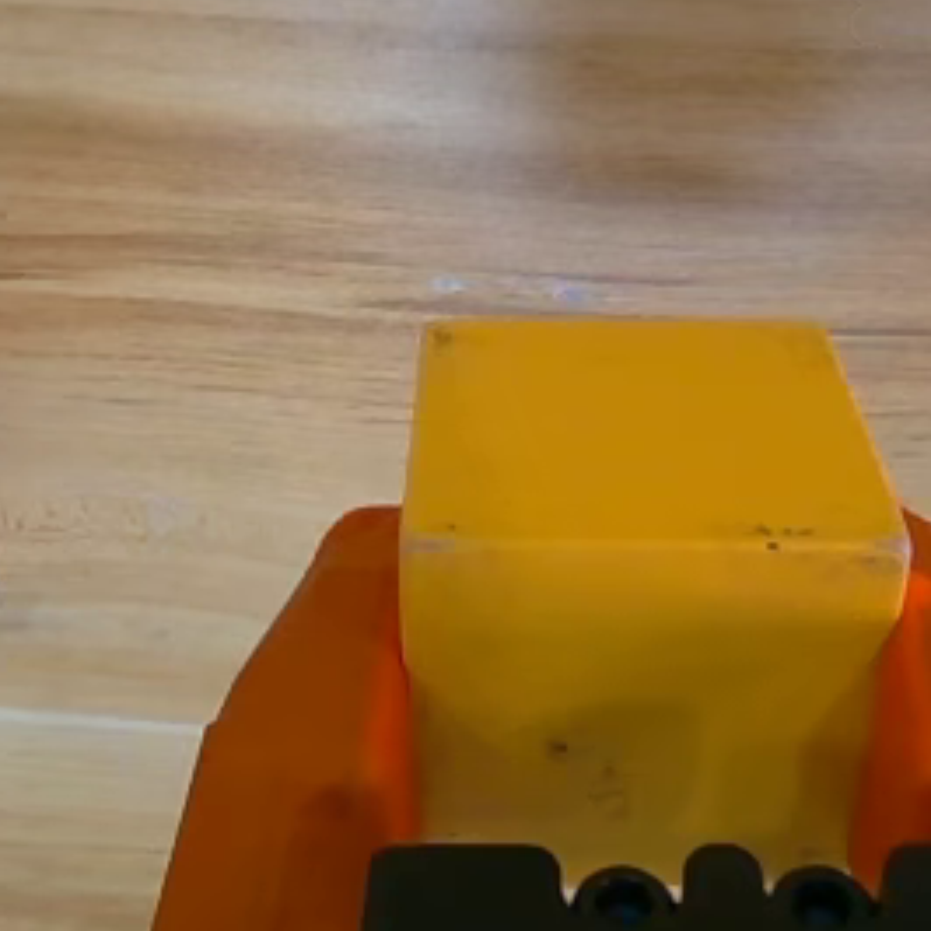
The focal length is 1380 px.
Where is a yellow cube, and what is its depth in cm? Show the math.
Position in the image: (656, 547)
Opposite edges: (404, 598), (901, 598)
Size in the image = 901 − 404 = 497 px
Actual size ≈ 4.1 cm
Distance from the camera = focal length × actual size ÷ size in the image = 1380 × 4.1 ÷ 497 = 11.4 cm
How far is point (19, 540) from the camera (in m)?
0.248
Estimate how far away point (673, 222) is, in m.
0.204
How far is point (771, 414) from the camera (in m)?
0.124
